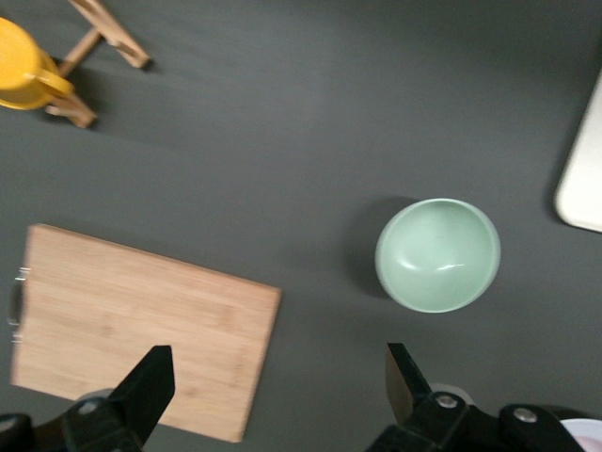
**Determine if the end effector, advanced 180 mm along its pointing direction, would still be short of the green bowl at (437,254).**
yes

**Can you see if the green bowl at (437,254) is left of the fingertips?**
no

**Is the cutting board at (141,325) located at the right of the gripper, in this picture?**
no

**How deep is the cutting board at (141,325) relative to the fingertips, in the gripper's pointing direction in mm?**
317 mm

